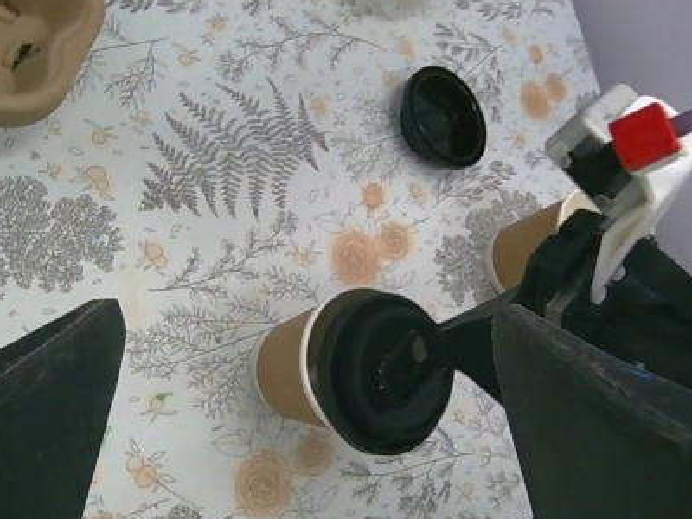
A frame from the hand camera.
- What's the camera depth reading for the surface at x=208, y=227?
- 17.6 inches
- What's the camera depth reading for the surface at x=38, y=154?
- 15.6 inches
- What's the camera depth reading for the surface at x=531, y=403?
- 5.0 inches
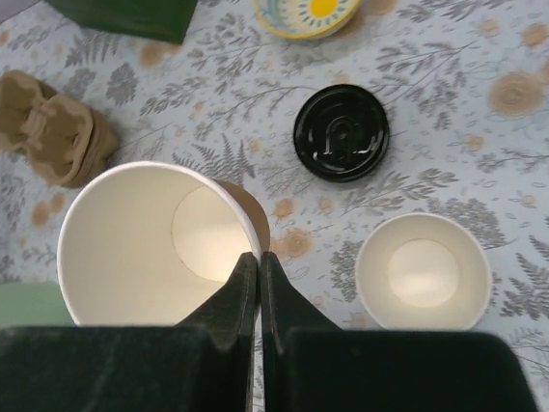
- What's the camera depth reading for the surface at x=46, y=233?
- 21.3 inches
- What's the camera depth reading for the surface at x=386, y=124?
- 13.3 inches
- What's the camera depth reading for the surface at x=146, y=199?
- 7.0 inches
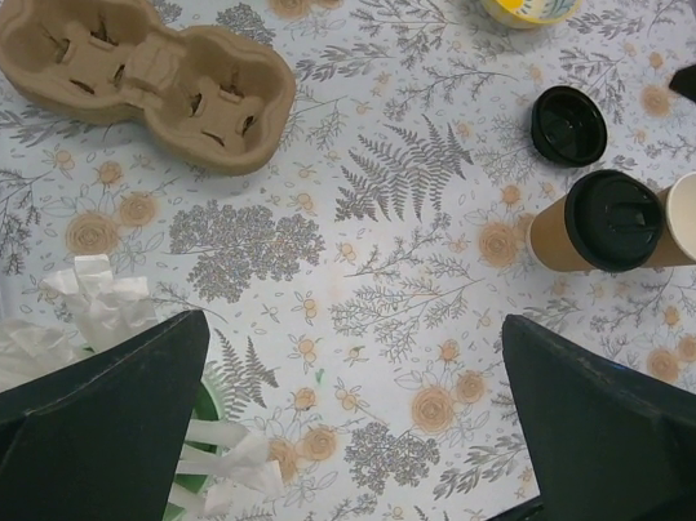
- What's the camera depth reading for the surface at x=442, y=516?
- 17.2 inches
- What's the camera depth reading for the surface at x=67, y=424?
- 3.2 inches
- What's the camera depth reading for the surface at x=158, y=501?
- 4.6 inches
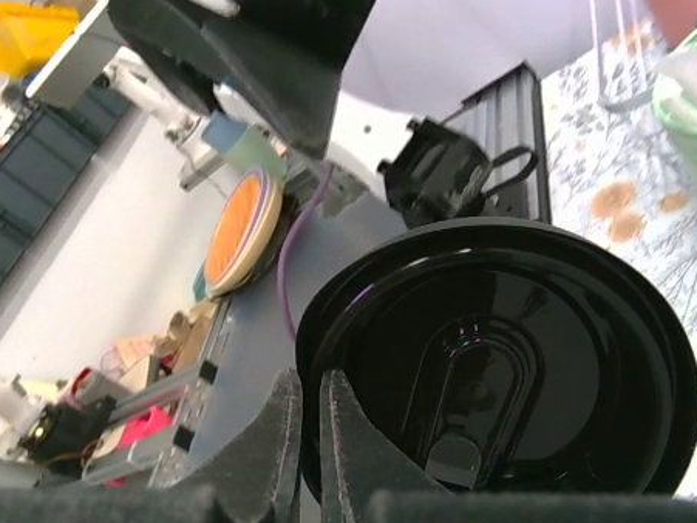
- What's the camera depth reading for the surface at x=107, y=231?
- 100.2 inches
- What's the camera depth reading for the surface at x=388, y=164?
- 20.4 inches
- What's the camera depth reading for the surface at x=351, y=41?
- 10.3 inches
